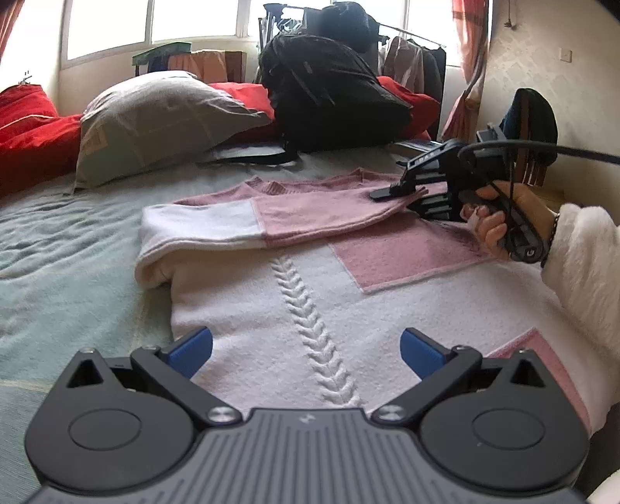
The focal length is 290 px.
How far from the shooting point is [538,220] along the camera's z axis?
23.6 cm

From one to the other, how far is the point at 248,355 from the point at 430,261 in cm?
19.9

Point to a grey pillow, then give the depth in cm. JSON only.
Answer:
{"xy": [162, 119], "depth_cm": 50.8}

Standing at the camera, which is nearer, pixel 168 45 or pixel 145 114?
pixel 145 114

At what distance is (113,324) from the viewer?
188mm

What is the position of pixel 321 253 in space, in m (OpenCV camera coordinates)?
(0.013, -0.007, 0.276)

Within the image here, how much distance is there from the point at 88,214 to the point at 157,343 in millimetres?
315

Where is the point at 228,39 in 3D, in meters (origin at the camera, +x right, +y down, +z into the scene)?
(-0.655, -1.825, 1.797)

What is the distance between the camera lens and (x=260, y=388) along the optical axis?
15.8 cm

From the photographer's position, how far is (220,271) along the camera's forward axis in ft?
0.792

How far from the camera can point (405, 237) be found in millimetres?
309

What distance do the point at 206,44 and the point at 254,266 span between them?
2434 millimetres

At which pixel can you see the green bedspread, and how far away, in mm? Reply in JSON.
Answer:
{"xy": [69, 263], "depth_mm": 245}

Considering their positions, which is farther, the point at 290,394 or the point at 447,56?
the point at 447,56

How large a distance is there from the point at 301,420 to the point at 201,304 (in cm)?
17.4

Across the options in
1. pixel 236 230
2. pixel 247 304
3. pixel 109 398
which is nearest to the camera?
pixel 109 398

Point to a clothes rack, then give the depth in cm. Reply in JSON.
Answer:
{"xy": [407, 58], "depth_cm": 159.2}

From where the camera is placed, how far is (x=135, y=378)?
7.9 cm

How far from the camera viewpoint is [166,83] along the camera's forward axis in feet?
1.884

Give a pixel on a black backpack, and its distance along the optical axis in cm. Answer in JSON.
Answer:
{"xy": [329, 96], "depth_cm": 54.7}

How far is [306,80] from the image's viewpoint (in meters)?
0.554
